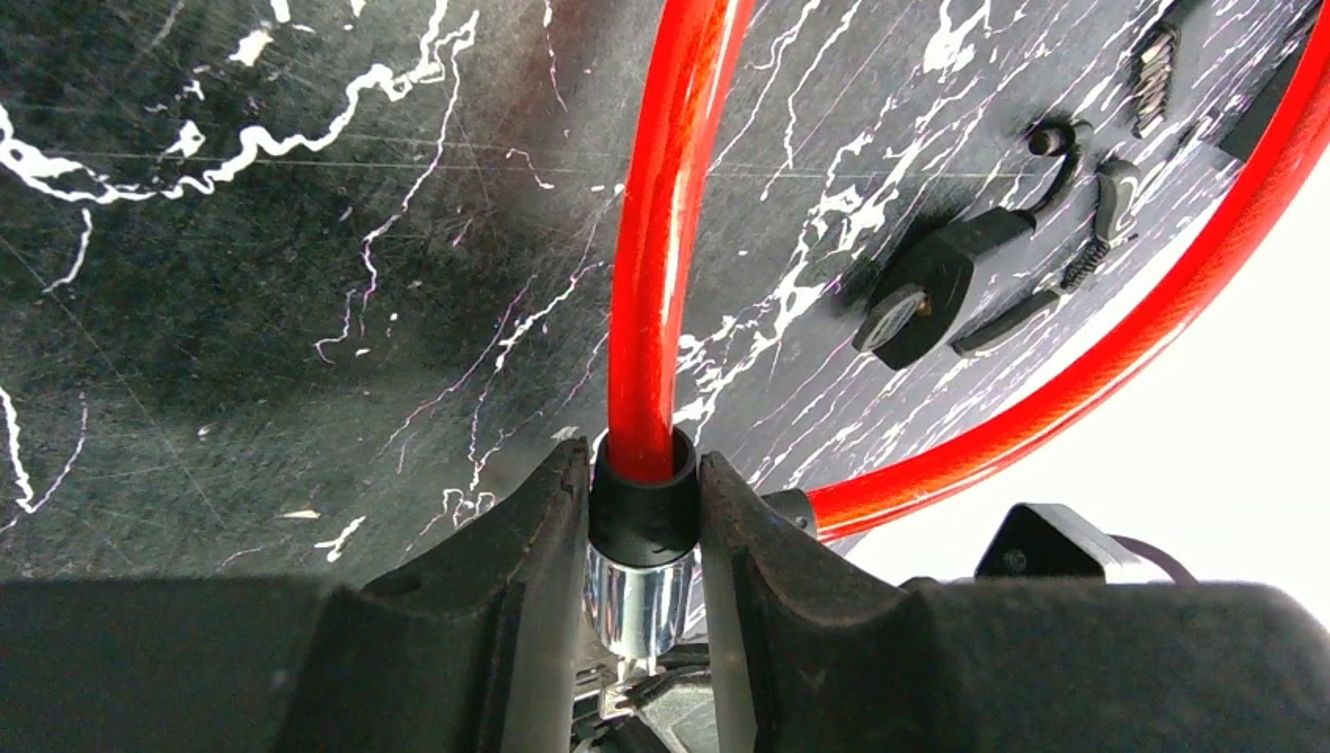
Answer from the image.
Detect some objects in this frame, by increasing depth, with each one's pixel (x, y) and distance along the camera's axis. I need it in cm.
black plastic part: [634, 524]; 13.3 cm
black plastic part: [955, 264]; 22.5 cm
black plastic part: [1119, 182]; 31.8 cm
black plastic part: [1037, 306]; 39.9 cm
black coiled cable: [1093, 254]; 40.6 cm

